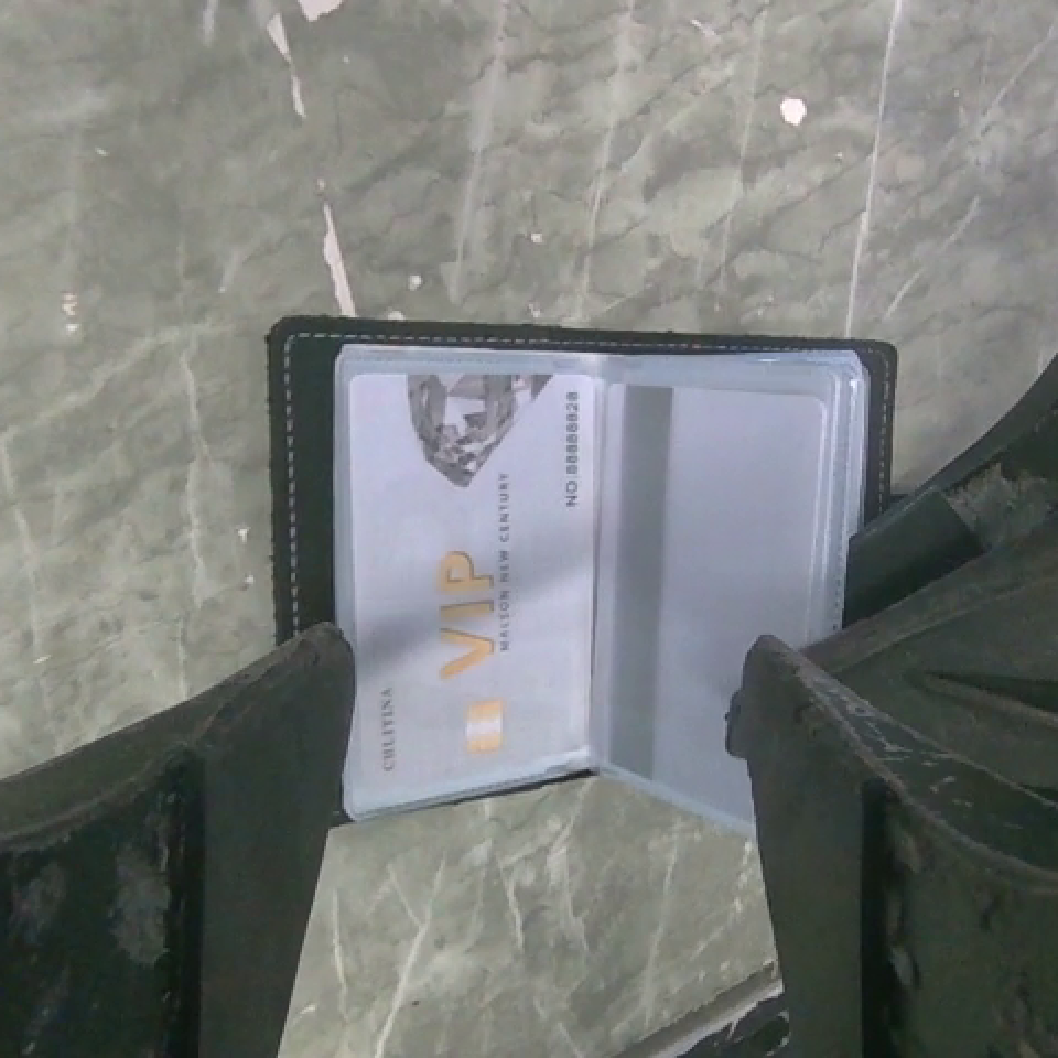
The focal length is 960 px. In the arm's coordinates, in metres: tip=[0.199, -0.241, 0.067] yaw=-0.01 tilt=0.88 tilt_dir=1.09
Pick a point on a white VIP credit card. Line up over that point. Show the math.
White VIP credit card: at (470, 583)
Where the gripper would land: (432, 590)
Gap right in the picture ≈ 0.009 m
Gap up in the picture ≈ 0.000 m
Picture right, in the arm's axes = (cos(yaw), sin(yaw)) = (cos(-0.01), sin(-0.01)) = (1.000, -0.010)
Picture up, in the arm's axes = (-sin(yaw), cos(yaw)) = (0.010, 1.000)
Move = gap right × picture right + gap up × picture up = 0.009 × (1.000, -0.010) + 0.000 × (0.010, 1.000) = (0.009, 0.000) m
New position = tip + move = (0.199, -0.241) + (0.009, 0.000) = (0.208, -0.241) m
Length of the move = √(0.009² + 0.000²) = 0.009 m
Lined up already (within 0.02 m)? 0.009 < 0.02, so yes
